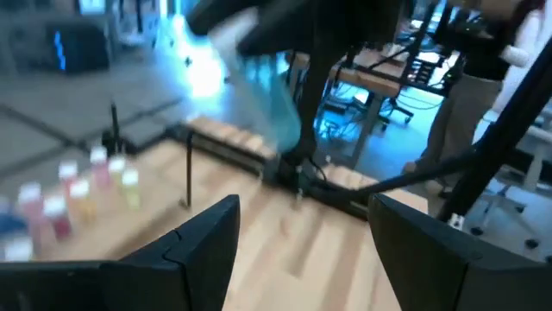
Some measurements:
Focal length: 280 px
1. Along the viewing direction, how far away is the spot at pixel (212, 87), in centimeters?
334.5 centimeters
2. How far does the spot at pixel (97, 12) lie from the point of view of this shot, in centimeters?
335.5 centimeters
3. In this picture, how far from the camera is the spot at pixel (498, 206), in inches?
79.5 inches
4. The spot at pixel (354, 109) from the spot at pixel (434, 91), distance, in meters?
1.159 meters
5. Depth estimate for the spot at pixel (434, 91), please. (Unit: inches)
69.1 inches
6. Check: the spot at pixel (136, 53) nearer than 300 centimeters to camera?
No
